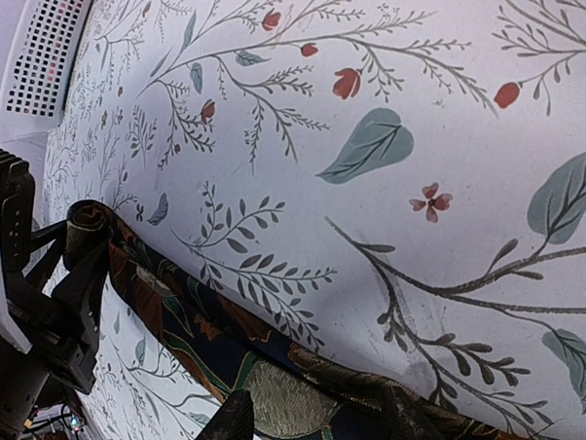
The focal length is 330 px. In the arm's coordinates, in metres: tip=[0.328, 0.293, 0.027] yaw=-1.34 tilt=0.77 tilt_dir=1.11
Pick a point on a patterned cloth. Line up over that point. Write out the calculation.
Patterned cloth: at (325, 414)
Going straight down, the gripper lands at: (336, 388)
Error right in the image: about -0.002 m
Error up in the image: about -0.010 m
Image right, in the arm's axes = (cos(yaw), sin(yaw)) = (cos(-1.34), sin(-1.34)) = (0.229, -0.973)
Image up, in the arm's axes = (-sin(yaw), cos(yaw)) = (0.973, 0.229)
Move = error right * image right + error up * image up = -0.002 * (0.229, -0.973) + (-0.010) * (0.973, 0.229) = (-0.010, 0.000) m
Goal = tip + move = (0.328, 0.293) + (-0.010, 0.000) = (0.318, 0.293) m
Length of the move = sqrt((-0.010)^2 + 0.000^2) = 0.010 m
Lined up before the move (within 0.02 m)? 0.010 < 0.02, so yes
